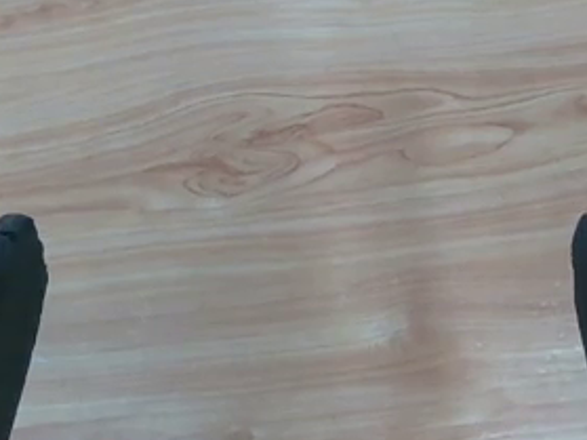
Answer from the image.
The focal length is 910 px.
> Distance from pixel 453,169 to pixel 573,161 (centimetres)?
4.6 cm.
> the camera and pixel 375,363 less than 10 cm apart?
No.
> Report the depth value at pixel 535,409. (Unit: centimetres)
33.2 cm.
